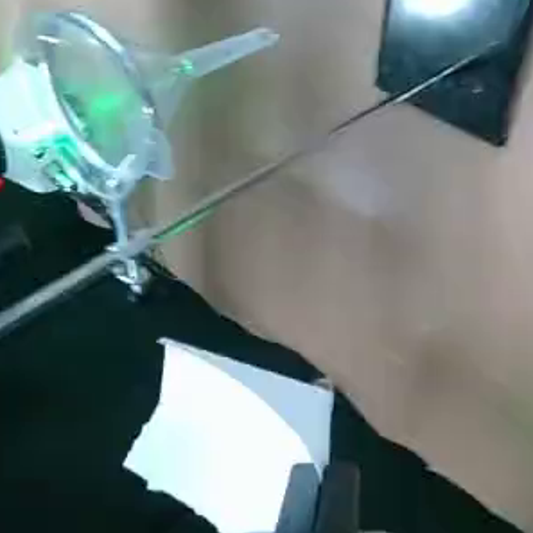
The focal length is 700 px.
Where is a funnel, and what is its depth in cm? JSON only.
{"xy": [96, 106], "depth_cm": 32.7}
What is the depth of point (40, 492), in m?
0.856
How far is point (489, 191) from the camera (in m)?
0.620
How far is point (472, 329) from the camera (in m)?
0.723
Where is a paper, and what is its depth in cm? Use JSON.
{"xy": [230, 428], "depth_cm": 17.4}
